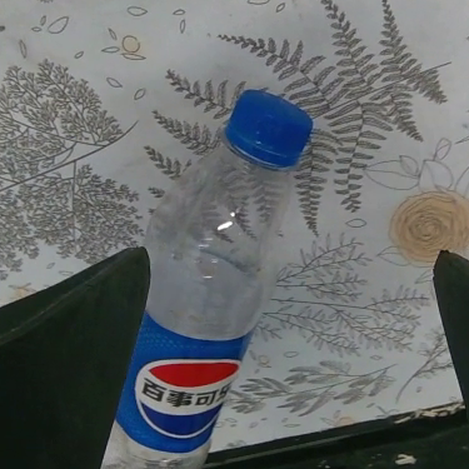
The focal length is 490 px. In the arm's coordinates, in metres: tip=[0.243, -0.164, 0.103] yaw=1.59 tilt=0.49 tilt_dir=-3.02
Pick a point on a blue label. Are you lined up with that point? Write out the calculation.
Blue label: pixel (179, 377)
Spot straight below the gripper: (303, 173)
Gap right in the picture ≈ -0.048 m
Gap up in the picture ≈ -0.073 m
Picture right, in the arm's axes = (cos(yaw), sin(yaw)) = (cos(1.59), sin(1.59)) = (-0.019, 1.000)
Picture up, in the arm's axes = (-sin(yaw), cos(yaw)) = (-1.000, -0.019)
Move = gap right * picture right + gap up * picture up = -0.048 * (-0.019, 1.000) + (-0.073) * (-1.000, -0.019) = (0.074, -0.047) m
Goal = tip + move = (0.243, -0.164) + (0.074, -0.047) = (0.317, -0.211) m
Distance to move = sqrt(0.074^2 + (-0.047)^2) = 0.088 m
Lined up (within 0.02 m)? 0.088 >= 0.02, so no
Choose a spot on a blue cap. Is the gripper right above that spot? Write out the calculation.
Blue cap: pixel (269, 129)
Spot straight below the gripper: (303, 173)
Gap right in the picture ≈ -0.010 m
Gap up in the picture ≈ 0.031 m
Picture right, in the arm's axes = (cos(yaw), sin(yaw)) = (cos(1.59), sin(1.59)) = (-0.019, 1.000)
Picture up, in the arm's axes = (-sin(yaw), cos(yaw)) = (-1.000, -0.019)
Move = gap right * picture right + gap up * picture up = -0.010 * (-0.019, 1.000) + 0.031 * (-1.000, -0.019) = (-0.031, -0.011) m
Goal = tip + move = (0.243, -0.164) + (-0.031, -0.011) = (0.212, -0.175) m
Distance to move = sqrt((-0.031)^2 + (-0.011)^2) = 0.033 m
Lined up (within 0.02 m)? 0.033 >= 0.02, so no
